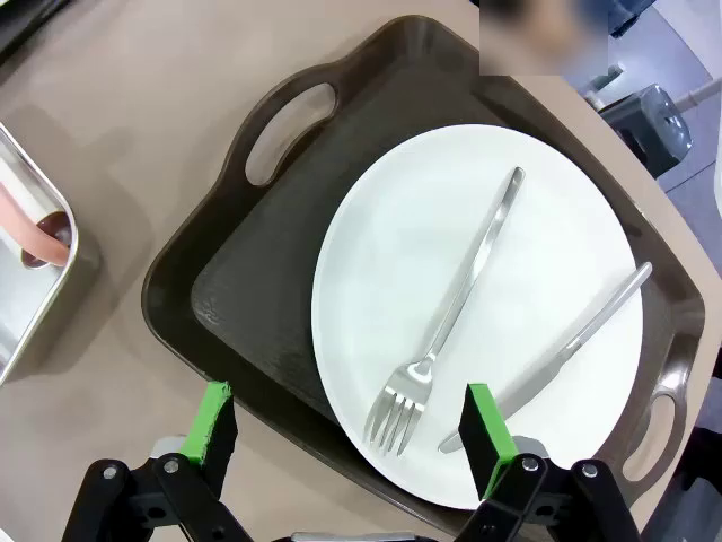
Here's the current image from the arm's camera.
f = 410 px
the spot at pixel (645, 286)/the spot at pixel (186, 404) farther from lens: The spot at pixel (645, 286).
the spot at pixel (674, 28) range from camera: 1508 mm.
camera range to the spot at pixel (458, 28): 291 mm.
